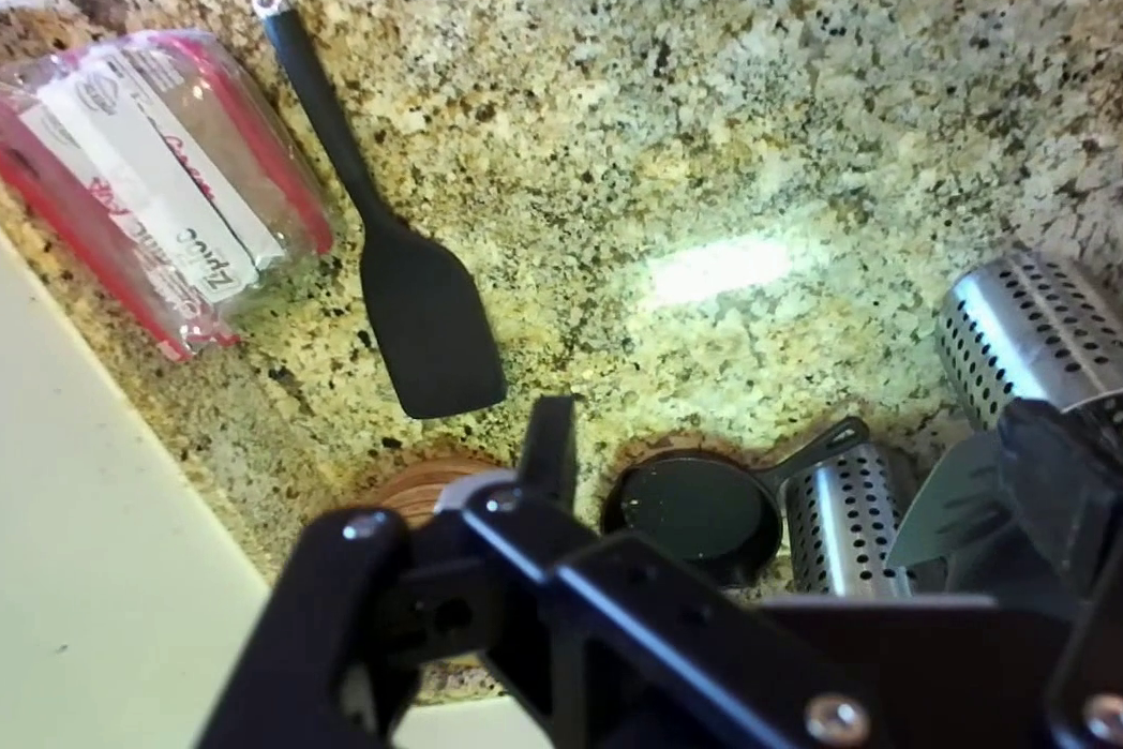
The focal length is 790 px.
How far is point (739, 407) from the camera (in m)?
0.66
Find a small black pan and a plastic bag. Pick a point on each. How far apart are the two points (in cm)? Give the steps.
Small black pan: at (689, 498), depth: about 70.1 cm
Plastic bag: at (128, 129), depth: about 49.9 cm
Gap across the image: about 45.6 cm
Depth gap = 70.1 - 49.9 = 20.2 cm
Total distance = sqrt(gap across the image^2 + depth gap^2) = sqrt(45.6^2 + 20.2^2) = 49.9 cm
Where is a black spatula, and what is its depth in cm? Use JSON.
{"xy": [428, 318], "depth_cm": 62.6}
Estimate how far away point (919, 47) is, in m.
0.50
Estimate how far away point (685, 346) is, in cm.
63.4
